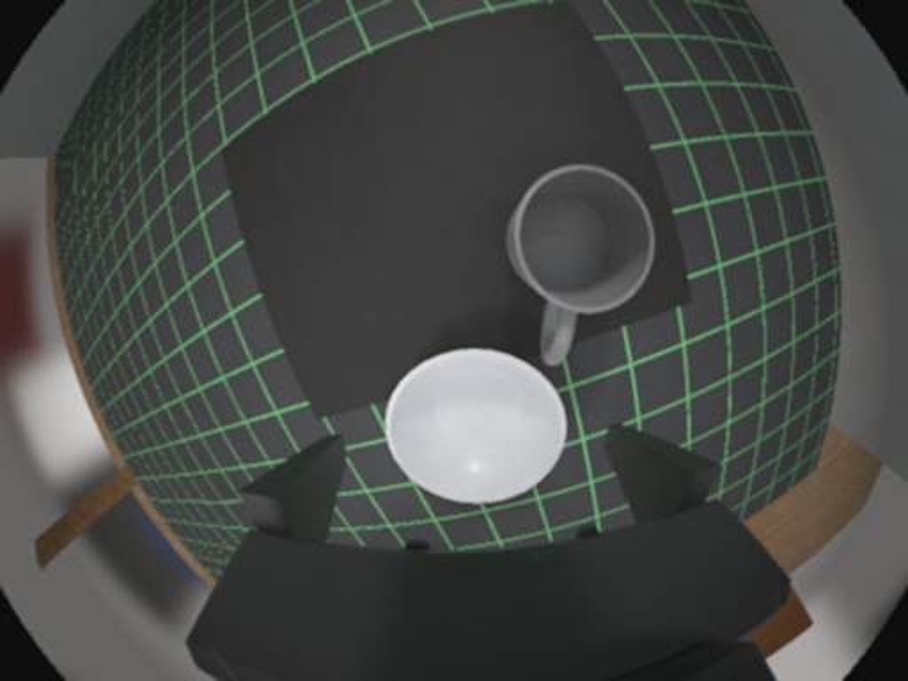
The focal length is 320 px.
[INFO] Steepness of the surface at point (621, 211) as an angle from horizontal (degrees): 90°
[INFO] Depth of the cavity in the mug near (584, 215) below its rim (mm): 62 millimetres
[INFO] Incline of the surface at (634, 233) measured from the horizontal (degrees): 90°
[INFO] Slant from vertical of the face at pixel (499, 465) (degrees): 42°
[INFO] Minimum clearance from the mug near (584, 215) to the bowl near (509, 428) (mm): 8 millimetres
